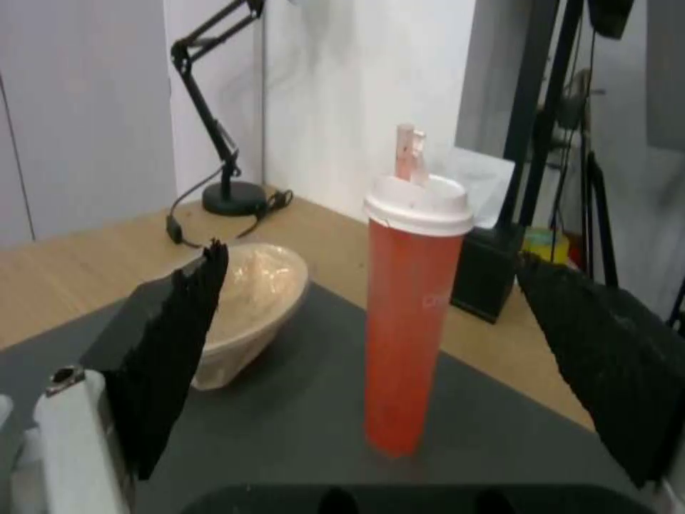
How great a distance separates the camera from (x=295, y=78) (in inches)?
34.03

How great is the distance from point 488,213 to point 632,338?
1.694ft

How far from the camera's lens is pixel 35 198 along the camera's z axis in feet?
2.924

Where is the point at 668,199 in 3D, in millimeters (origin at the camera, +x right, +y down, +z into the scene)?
(1914, -245, 2015)

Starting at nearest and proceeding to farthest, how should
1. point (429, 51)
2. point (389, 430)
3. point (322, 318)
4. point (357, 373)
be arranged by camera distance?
point (389, 430), point (357, 373), point (322, 318), point (429, 51)

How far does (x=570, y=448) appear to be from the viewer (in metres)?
0.347

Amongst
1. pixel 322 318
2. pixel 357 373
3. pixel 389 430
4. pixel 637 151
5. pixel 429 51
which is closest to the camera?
pixel 389 430

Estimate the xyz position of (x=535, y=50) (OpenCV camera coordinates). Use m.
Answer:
(0.376, -0.300, 0.672)

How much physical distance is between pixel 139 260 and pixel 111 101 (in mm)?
624

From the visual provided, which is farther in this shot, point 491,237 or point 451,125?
point 451,125

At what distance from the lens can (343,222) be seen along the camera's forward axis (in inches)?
31.25

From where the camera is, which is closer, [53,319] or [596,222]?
[53,319]

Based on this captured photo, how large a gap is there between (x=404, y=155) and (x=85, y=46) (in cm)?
105.2

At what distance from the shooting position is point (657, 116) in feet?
4.743

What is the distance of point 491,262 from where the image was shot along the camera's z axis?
511 mm

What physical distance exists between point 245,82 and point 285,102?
0.123 meters

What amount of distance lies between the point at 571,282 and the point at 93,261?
2.196ft

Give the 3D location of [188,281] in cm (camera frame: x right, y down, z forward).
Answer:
(-4.3, 0.6, 9.7)

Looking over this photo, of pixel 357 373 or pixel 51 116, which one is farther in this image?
pixel 51 116

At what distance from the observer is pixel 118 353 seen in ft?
0.237

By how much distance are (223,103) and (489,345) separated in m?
0.850

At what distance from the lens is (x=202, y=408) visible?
13.70 inches

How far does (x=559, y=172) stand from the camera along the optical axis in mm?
1512
